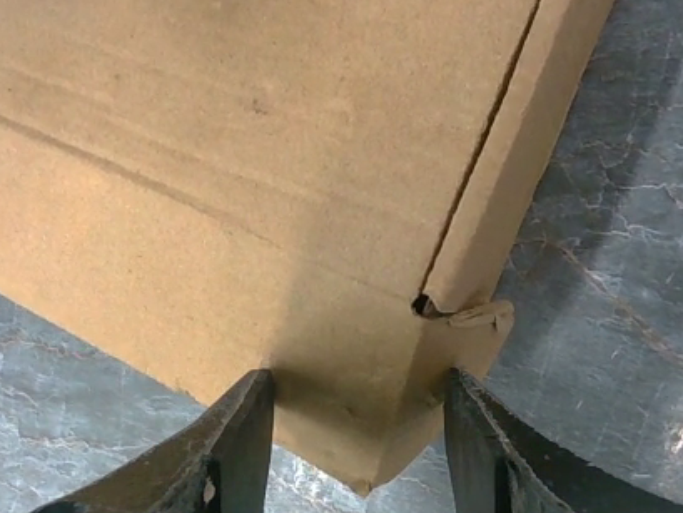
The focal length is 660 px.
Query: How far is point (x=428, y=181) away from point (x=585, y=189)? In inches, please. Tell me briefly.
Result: The distance from point (x=428, y=181) to point (x=585, y=189) is 2.3 inches.
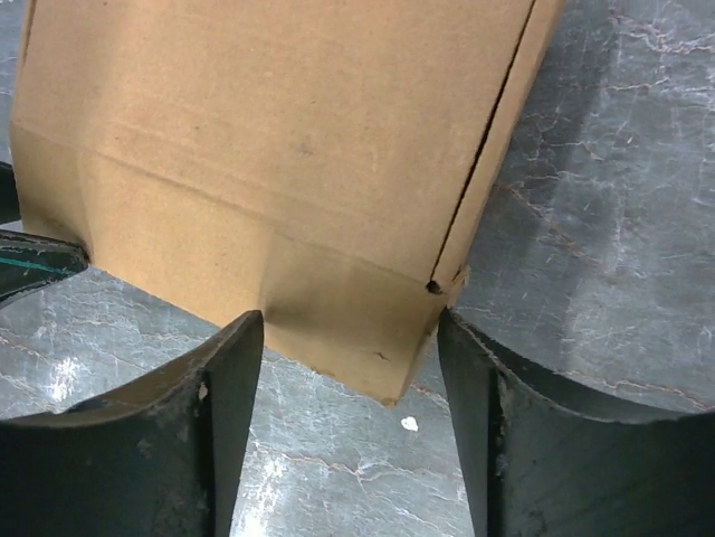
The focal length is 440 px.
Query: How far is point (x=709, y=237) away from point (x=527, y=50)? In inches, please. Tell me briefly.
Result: The distance from point (x=709, y=237) to point (x=527, y=50) is 3.6 inches.
